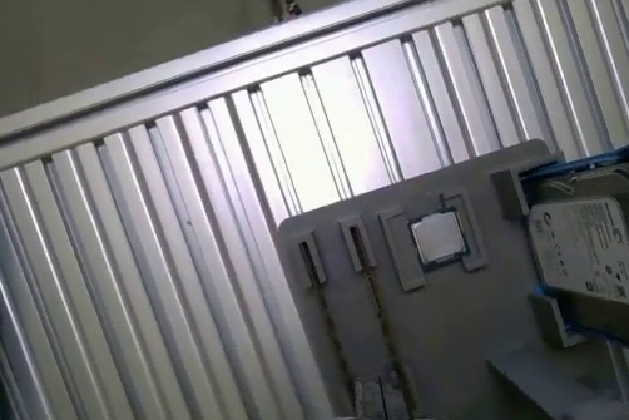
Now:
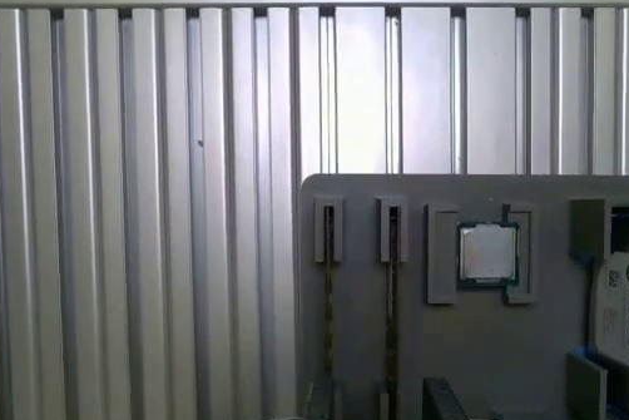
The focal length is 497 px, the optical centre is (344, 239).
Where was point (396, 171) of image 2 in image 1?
[348, 195]
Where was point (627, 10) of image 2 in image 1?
[488, 10]
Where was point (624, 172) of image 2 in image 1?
[528, 137]
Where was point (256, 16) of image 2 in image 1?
[200, 111]
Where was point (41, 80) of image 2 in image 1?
[51, 214]
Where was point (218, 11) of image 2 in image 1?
[170, 117]
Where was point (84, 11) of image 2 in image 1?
[67, 152]
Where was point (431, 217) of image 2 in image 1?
[385, 224]
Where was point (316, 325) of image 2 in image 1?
[323, 335]
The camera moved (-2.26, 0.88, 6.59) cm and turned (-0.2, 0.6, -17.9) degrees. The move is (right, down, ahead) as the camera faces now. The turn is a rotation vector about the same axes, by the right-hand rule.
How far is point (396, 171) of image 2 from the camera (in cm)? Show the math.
In image 1: (348, 195)
Lens distortion: small
With the camera's turn undone = (348, 195) rotated by (0.2, -0.6, 17.9) degrees = (356, 196)
Disparity in x = 356 − 396 = -40 px
Pixels from centre = 356 − 344 = 12 px
Depth = (focal length × move right − pixels from centre × move ahead) / disparity = (497 × (-2.26) − 12 × 6.59) / (-40) = (-1123.22 − 79.08) / (-40) = -1202.3 / (-40) = 30.1 cm
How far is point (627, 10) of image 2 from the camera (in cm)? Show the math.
In image 1: (488, 10)
Lens distortion: small
With the camera's turn undone = (488, 10) rotated by (0.2, -0.6, 17.9) degrees = (546, 63)
Disparity in x = 546 − 627 = -81 px
Pixels from centre = 546 − 344 = 202 px
Depth = (focal length × move right − pixels from centre × move ahead) / disparity = (497 × (-2.26) − 202 × 6.59) / (-81) = (-1123.22 − 1331.18) / (-81) = -2454.4 / (-81) = 30.3 cm
